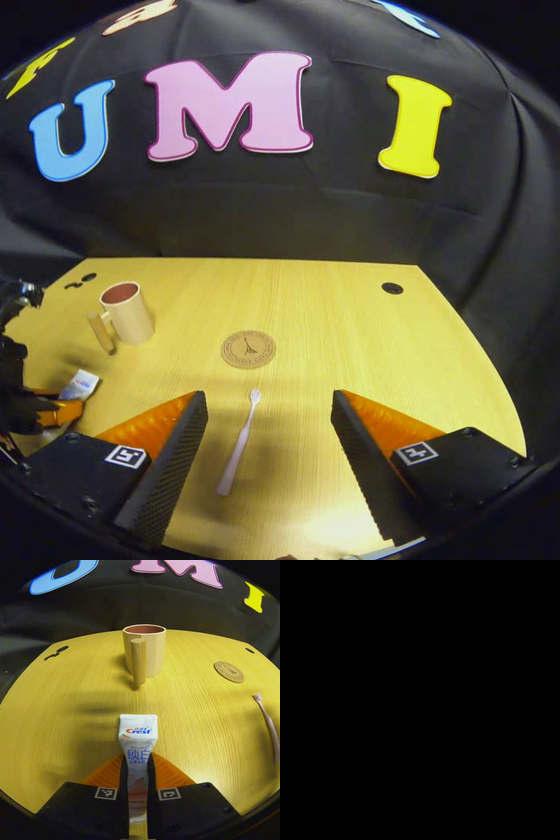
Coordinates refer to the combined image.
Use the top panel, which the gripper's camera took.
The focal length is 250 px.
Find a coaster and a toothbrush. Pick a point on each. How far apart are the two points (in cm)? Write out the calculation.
Coaster: pixel (248, 349), depth ≈ 39.7 cm
Toothbrush: pixel (239, 443), depth ≈ 24.4 cm
Difference across the image ≈ 9.8 cm
Depth difference = 39.7 - 24.4 = 15.3 cm
Total distance = √(difference across the image² + depth difference²) = √(9.8² + 15.3²) = 18.2 cm
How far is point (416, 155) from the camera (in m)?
0.40
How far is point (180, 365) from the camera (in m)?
0.36
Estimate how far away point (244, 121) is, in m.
0.41
